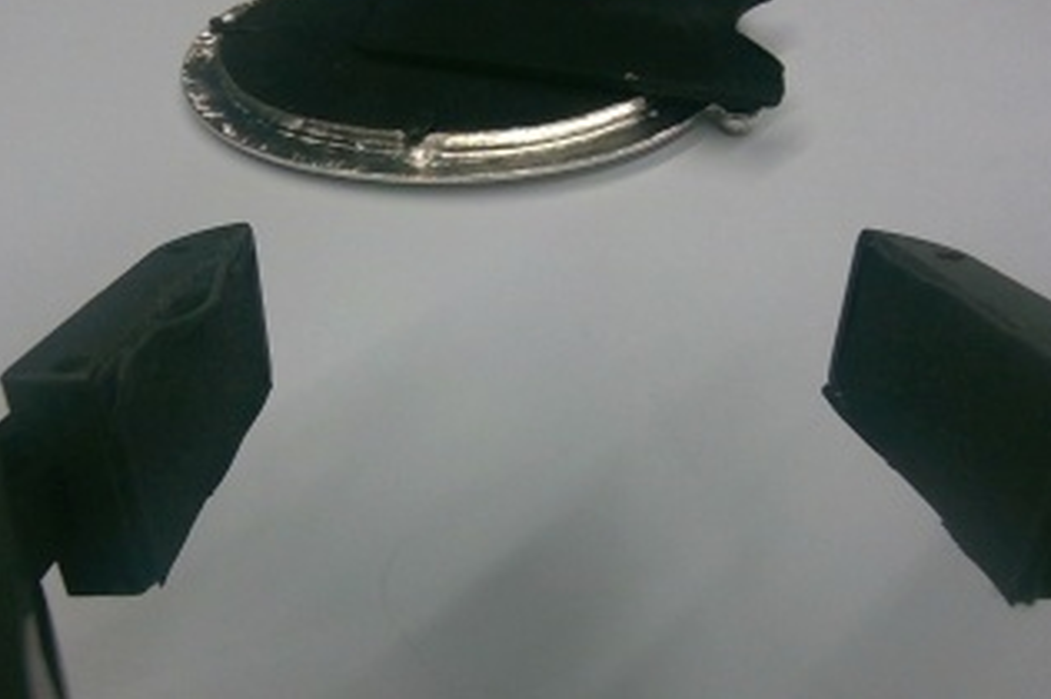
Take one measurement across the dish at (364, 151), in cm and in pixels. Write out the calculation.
True span ≈ 17.7 cm
Edges: (181, 77), (766, 53)
Apparent span = √((766 - 181)² + (77 - 53)²) = 585 px
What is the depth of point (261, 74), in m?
0.219
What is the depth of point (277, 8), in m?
0.246
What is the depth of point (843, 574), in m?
0.121
